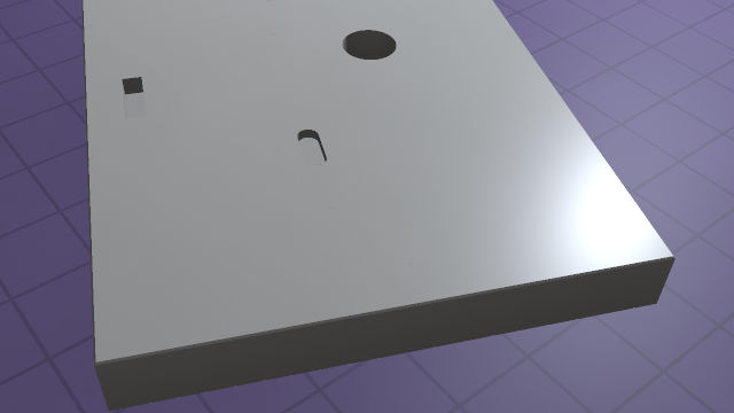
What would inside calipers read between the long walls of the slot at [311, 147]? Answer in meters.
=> 0.007
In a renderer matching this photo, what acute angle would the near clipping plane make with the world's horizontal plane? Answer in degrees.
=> 46
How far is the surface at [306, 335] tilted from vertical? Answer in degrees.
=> 0
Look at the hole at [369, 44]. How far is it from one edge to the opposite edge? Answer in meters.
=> 0.019
